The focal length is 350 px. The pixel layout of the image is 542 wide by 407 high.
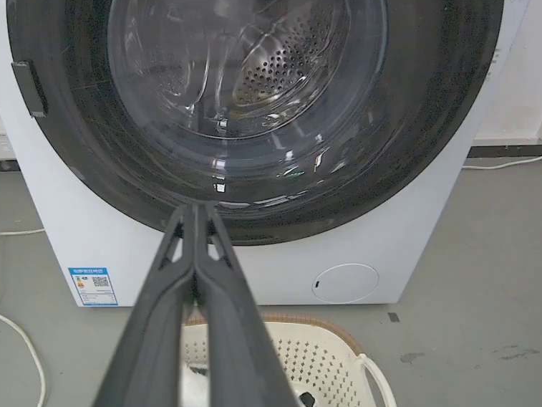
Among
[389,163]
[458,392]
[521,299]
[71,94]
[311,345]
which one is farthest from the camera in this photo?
[521,299]

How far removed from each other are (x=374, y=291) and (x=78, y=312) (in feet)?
1.833

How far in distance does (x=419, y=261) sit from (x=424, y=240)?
0.857 ft

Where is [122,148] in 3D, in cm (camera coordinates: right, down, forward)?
(-18.3, -6.7, 40.8)

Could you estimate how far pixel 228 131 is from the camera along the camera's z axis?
0.474 metres

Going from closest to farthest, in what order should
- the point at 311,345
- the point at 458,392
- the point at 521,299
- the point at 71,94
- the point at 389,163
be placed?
the point at 71,94
the point at 389,163
the point at 311,345
the point at 458,392
the point at 521,299

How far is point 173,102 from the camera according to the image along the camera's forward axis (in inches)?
16.99

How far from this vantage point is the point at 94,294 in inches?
23.27

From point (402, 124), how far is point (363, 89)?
0.207 ft

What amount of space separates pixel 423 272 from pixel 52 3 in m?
0.807

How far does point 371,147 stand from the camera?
1.422ft

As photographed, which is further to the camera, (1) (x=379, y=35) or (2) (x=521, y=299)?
(2) (x=521, y=299)

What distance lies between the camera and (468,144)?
0.491 meters

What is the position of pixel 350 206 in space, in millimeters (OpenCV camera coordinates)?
(98, 3, 471)

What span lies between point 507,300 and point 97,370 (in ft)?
2.585

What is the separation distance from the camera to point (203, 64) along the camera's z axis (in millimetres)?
417

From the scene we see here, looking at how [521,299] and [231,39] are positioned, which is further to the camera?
[521,299]

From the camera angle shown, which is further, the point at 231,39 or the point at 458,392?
the point at 458,392

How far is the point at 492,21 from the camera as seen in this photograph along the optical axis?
1.159 feet

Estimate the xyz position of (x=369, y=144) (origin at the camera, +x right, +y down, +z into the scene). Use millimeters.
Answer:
(111, -69, 433)

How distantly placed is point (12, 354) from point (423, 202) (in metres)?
0.729

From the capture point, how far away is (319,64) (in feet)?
1.432

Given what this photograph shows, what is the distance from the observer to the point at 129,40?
0.370m
